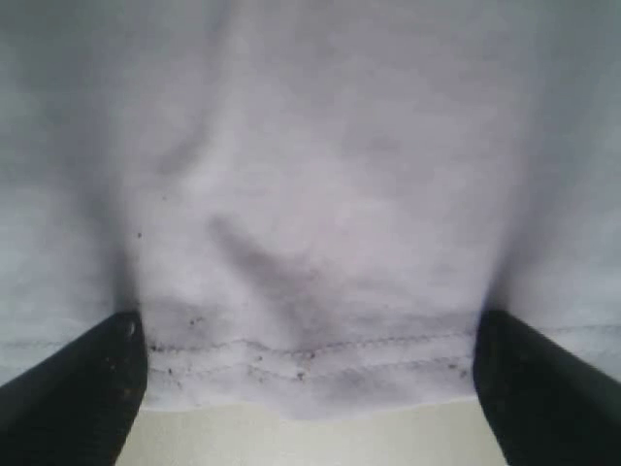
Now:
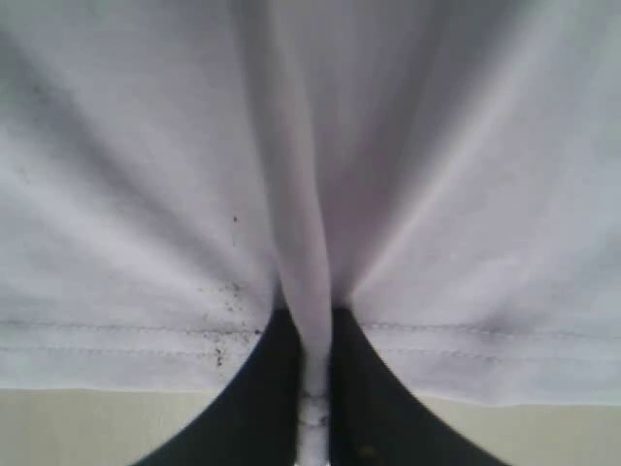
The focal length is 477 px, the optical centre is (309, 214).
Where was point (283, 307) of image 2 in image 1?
moved
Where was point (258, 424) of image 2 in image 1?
on the gripper
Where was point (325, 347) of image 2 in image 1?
moved
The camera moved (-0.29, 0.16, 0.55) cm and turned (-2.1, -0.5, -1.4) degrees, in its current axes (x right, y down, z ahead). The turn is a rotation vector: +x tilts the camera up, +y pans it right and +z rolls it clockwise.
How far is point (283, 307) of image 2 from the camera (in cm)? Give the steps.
Match in image 1: it moved, so can't triangulate
Depth ≈ 11.4 cm
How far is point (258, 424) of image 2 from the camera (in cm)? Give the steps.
Match in image 1: it moves with the camera, so can't triangulate
Depth ≈ 7.0 cm
